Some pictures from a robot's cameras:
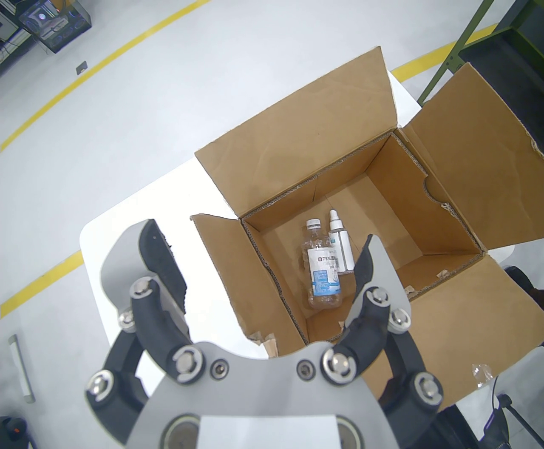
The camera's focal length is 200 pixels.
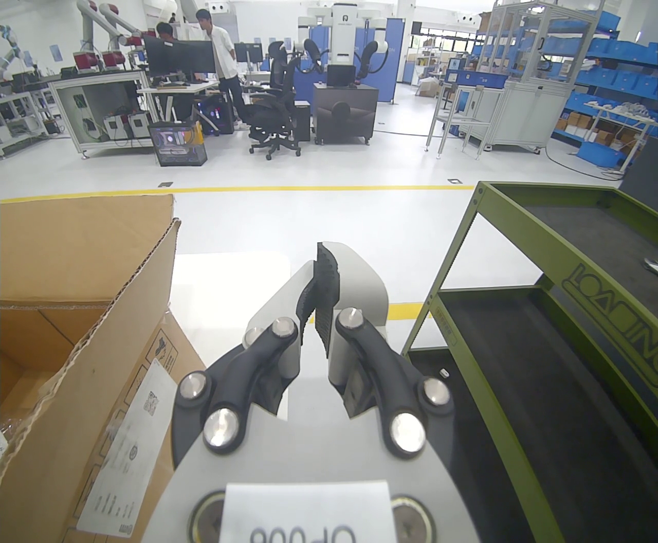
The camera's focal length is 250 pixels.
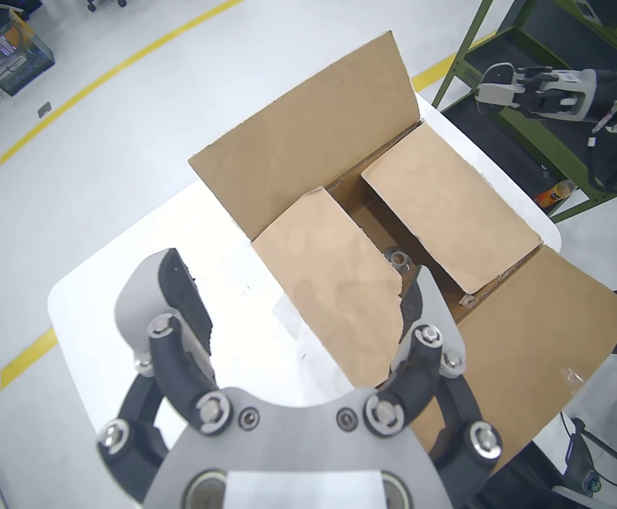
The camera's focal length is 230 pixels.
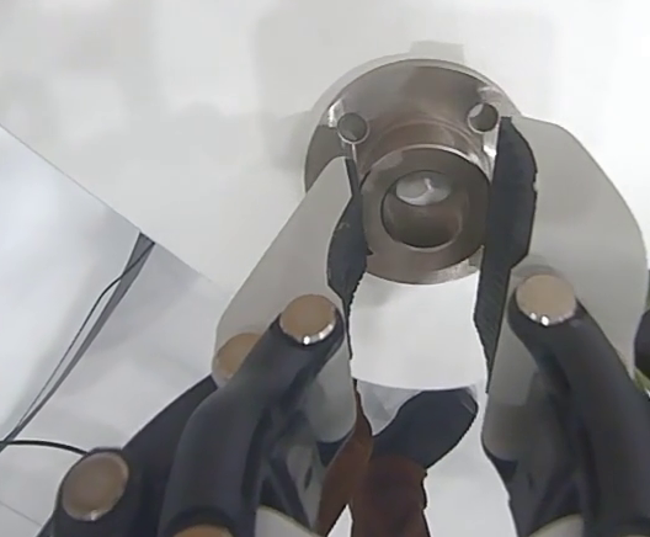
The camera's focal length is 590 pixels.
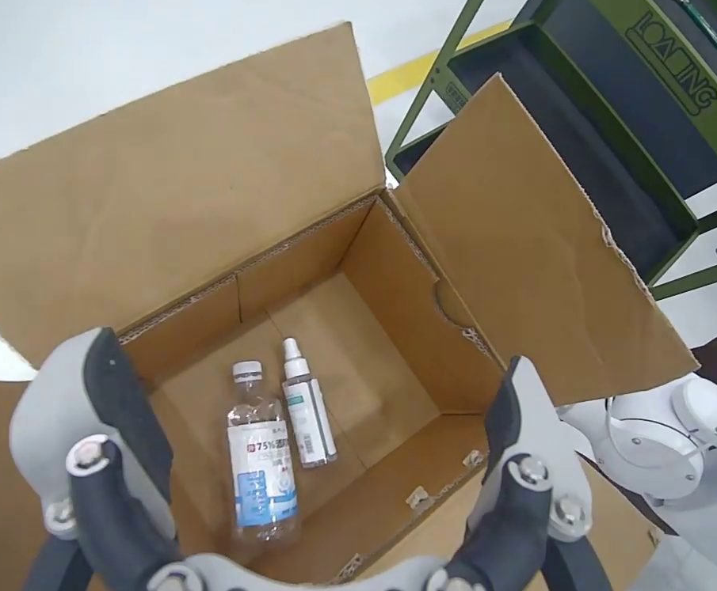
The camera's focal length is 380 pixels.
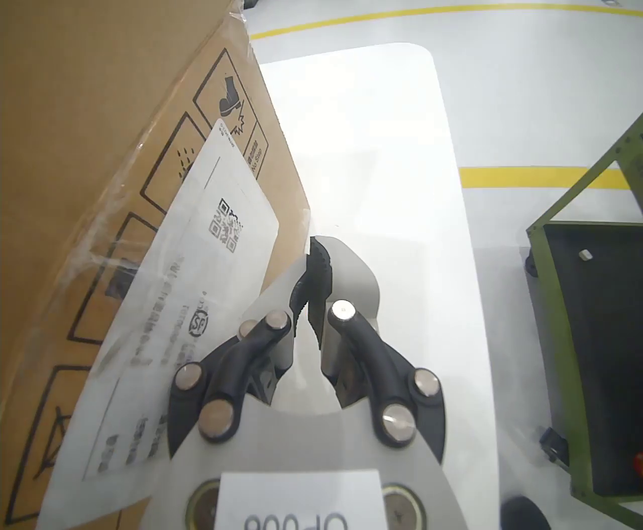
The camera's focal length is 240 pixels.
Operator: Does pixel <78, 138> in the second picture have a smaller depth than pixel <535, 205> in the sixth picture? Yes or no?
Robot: No
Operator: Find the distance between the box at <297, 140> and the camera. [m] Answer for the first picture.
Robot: Around 0.304m
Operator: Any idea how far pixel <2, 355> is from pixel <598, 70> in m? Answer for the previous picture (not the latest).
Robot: Around 1.314m
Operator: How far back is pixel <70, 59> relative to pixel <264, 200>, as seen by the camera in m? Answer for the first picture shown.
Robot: Around 1.315m
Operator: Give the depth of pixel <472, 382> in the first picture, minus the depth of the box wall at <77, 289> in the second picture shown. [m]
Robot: -0.059m
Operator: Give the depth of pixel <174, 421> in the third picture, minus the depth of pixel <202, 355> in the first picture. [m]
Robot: 0.354m
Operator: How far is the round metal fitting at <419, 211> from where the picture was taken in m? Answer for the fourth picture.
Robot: Around 0.122m
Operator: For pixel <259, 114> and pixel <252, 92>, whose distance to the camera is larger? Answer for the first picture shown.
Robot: Pixel <252, 92>
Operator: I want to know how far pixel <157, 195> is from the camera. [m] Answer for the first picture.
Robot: Around 0.557m
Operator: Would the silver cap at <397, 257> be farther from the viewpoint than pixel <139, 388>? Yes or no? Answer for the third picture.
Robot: Yes
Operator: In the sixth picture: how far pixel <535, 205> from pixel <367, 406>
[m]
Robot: Around 1.087m
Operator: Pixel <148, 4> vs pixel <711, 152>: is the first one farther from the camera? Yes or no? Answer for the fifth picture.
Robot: Yes
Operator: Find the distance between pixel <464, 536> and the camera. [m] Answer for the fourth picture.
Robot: Around 1.190m
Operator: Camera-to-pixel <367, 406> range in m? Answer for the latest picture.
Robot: Around 0.062m
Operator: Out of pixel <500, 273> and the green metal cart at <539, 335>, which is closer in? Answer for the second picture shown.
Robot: The green metal cart at <539, 335>
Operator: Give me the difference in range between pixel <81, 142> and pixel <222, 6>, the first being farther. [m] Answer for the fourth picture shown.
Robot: Around 0.022m
